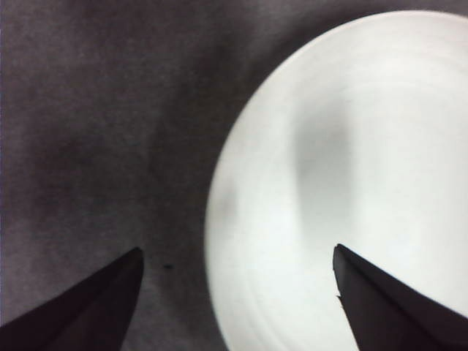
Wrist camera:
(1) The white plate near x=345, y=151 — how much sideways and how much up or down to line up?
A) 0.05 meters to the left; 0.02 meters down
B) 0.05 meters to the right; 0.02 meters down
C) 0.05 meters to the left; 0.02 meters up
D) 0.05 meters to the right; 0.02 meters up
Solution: D
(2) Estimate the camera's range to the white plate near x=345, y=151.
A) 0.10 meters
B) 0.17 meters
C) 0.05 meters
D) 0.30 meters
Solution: B
